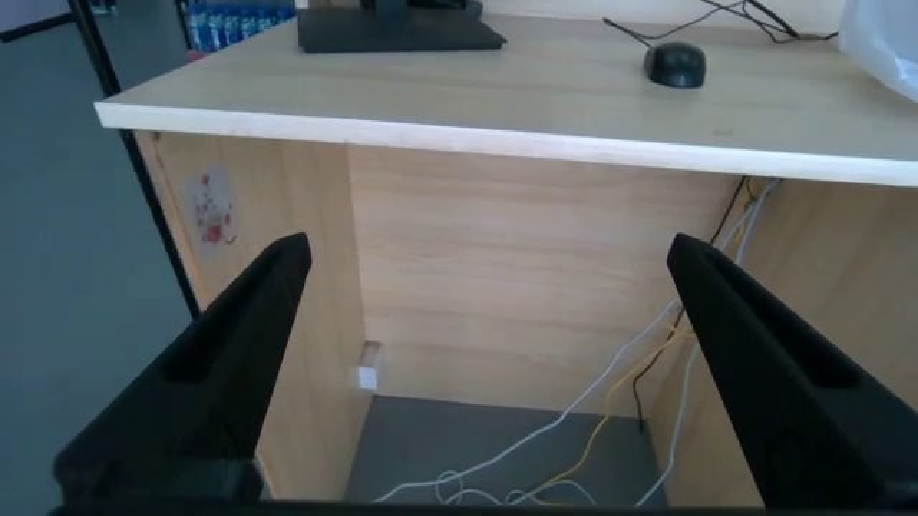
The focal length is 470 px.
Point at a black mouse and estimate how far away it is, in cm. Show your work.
Position in the image: (674, 59)
Opposite edges: (644, 65), (704, 65)
Apparent span = 704 - 644 = 60 px
True span ≈ 5.3 cm
Depth = focal length · true span / apparent span = 470 · 5.3 / 60 = 41.5 cm
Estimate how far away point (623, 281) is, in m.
0.94
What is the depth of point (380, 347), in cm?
111.4
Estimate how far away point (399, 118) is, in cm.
34.2
